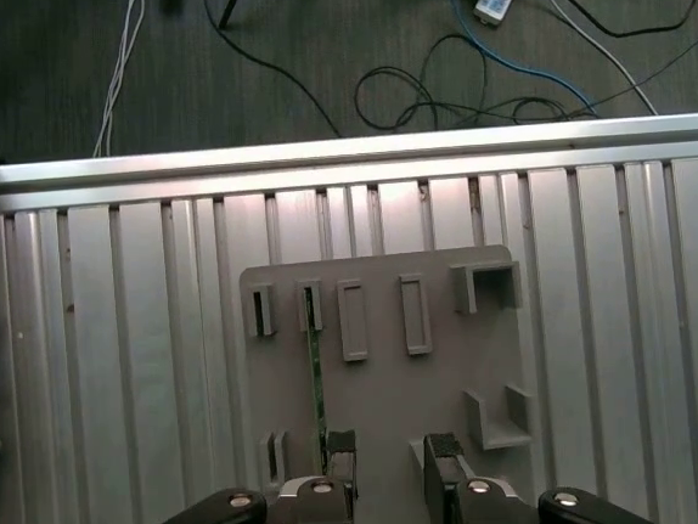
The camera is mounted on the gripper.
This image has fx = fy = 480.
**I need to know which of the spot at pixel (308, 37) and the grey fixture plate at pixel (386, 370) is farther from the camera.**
The spot at pixel (308, 37)

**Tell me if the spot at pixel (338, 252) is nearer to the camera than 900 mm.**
Yes

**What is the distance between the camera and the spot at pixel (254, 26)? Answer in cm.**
124.2 cm

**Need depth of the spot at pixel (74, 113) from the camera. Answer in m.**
1.233 m

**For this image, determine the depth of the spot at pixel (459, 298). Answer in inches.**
13.9 in

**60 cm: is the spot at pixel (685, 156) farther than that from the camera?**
No

